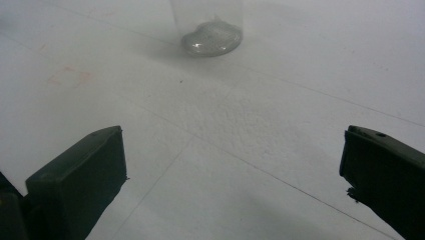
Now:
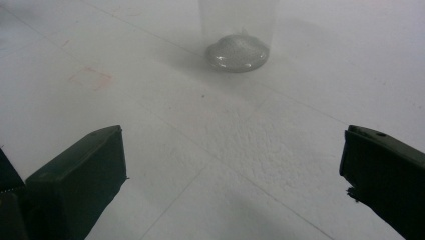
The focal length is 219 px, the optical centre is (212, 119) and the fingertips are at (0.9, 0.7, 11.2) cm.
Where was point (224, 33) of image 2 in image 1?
[197, 22]
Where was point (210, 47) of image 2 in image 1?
[185, 36]
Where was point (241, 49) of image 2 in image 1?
[215, 34]
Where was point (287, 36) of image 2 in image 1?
[259, 19]
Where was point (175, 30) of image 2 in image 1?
[151, 24]
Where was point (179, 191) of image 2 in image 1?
[163, 170]
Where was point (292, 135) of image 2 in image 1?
[268, 107]
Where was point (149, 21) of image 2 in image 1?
[124, 18]
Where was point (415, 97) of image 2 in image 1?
[382, 60]
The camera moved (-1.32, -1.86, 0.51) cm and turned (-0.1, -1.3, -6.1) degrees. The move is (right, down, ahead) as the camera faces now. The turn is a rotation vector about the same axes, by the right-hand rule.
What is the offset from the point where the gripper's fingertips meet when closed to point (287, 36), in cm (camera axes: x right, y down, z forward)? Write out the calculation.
In image 1: (259, 19)
Lens distortion: small
Without the rotation = (259, 19) rotated by (0.1, 1.3, 6.1) degrees = (275, 24)
Disparity in x = 275 - 287 = -12 px
Pixels from centre = 275 - 212 = 63 px
Depth = (focal length · move right - pixels from centre · move ahead) / disparity = (219 · (-1.32) - 63 · 0.51) / (-12) = (-289.08 - 32.13) / (-12) = -321.21 / (-12) = 26.8 cm
Right of the camera ≈ 9.3 cm
Down from the camera ≈ -10.3 cm
Offset = (right, down, depth) - fingertips = (9.3, -10.3, 26.8) - (0.9, 0.7, 11.2) = (8.4, -11.0, 15.6) cm
Would closing now pinch that exact spot? no
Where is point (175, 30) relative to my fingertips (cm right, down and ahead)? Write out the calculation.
In image 1: (151, 24)
Lens distortion: small
Without the rotation = (151, 24) rotated by (0.1, 1.3, 6.1) degrees = (167, 18)
Disparity in y = 18 - 30 = -12 px
Pixels from centre = 18 - 119 = -101 px
Depth = (focal length · move down - pixels from centre · move ahead) / disparity = (219 · (-1.86) - (-101) · 0.51) / (-12) = (-407.34 - (-51.51)) / (-12) = -355.83 / (-12) = 29.7 cm
Right of the camera ≈ -4.9 cm
Down from the camera ≈ -12.2 cm
Offset = (right, down, depth) - fingertips = (-4.9, -12.2, 29.7) - (0.9, 0.7, 11.2) = (-5.8, -12.9, 18.5) cm
Would closing now pinch that exact spot? no
